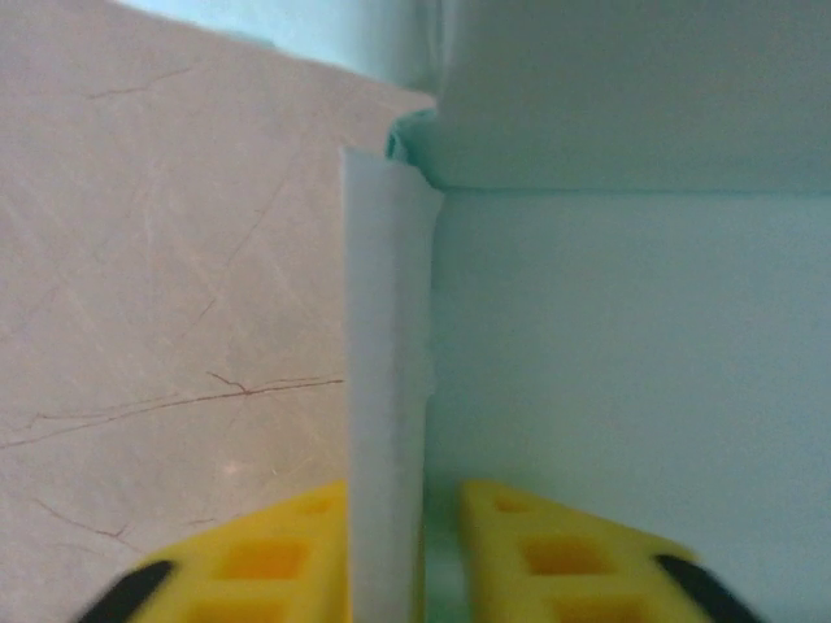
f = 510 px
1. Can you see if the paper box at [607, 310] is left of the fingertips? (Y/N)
N
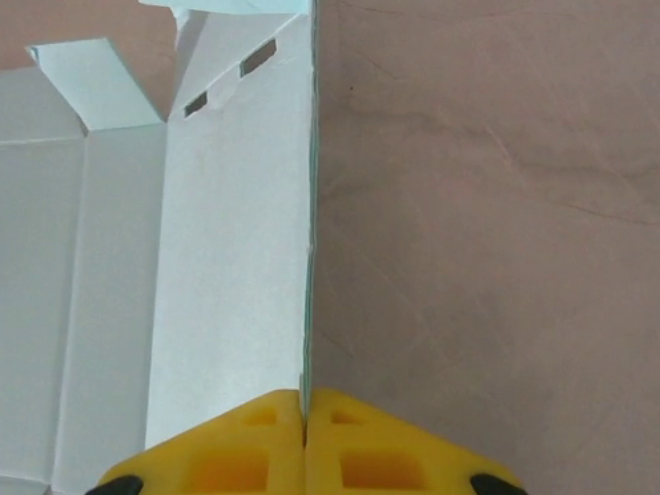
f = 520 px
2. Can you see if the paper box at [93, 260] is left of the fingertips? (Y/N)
Y
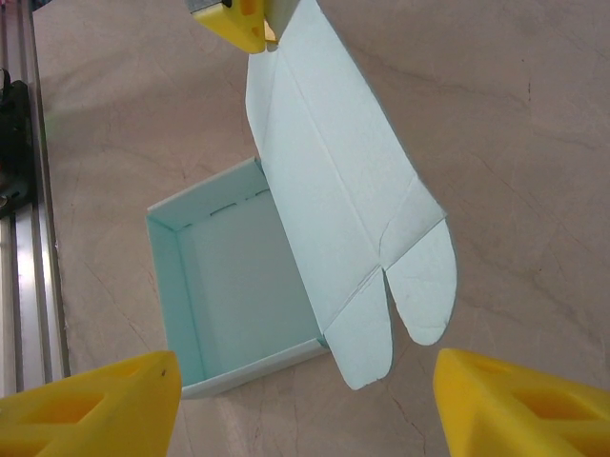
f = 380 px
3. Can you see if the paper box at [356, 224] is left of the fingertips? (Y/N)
N
